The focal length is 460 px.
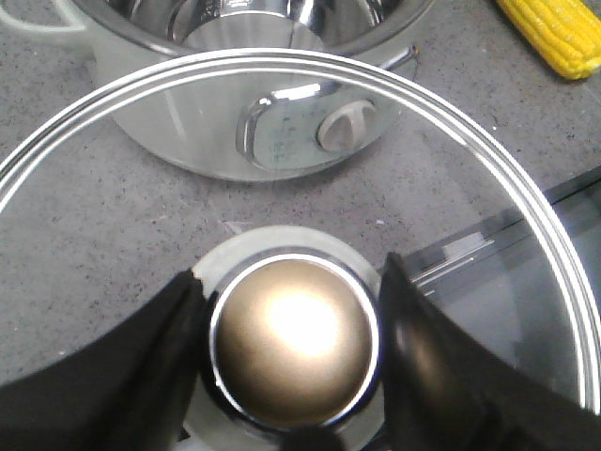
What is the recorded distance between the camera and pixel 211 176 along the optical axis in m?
0.324

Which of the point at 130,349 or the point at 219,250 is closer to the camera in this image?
the point at 130,349

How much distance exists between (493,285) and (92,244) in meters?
0.281

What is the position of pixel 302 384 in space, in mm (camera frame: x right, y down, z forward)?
(0, 40, 102)

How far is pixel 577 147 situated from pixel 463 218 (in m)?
0.130

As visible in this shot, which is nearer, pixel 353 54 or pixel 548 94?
pixel 353 54

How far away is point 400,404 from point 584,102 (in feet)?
1.352

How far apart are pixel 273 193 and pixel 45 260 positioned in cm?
16.2

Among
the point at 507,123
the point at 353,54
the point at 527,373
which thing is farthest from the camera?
the point at 507,123

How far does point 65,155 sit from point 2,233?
71 millimetres

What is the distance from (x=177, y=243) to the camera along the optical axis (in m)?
0.325

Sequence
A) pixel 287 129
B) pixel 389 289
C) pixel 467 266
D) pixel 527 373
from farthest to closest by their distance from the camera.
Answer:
pixel 467 266 → pixel 527 373 → pixel 287 129 → pixel 389 289

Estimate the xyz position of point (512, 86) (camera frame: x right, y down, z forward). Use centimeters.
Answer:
(18.9, -10.6, 41.6)

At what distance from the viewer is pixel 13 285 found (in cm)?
30.4

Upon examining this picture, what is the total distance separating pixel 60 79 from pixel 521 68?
406mm

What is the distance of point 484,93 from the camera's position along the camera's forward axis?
1.346 ft

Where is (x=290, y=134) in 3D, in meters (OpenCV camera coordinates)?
(-0.006, -0.041, 0.269)

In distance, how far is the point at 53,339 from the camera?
29.0 centimetres

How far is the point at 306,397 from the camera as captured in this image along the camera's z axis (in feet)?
0.330

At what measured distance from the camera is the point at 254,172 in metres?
0.307

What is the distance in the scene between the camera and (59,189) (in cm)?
33.8

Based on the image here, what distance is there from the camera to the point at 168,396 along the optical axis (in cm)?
8.9

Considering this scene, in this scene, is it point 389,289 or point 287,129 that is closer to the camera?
point 389,289
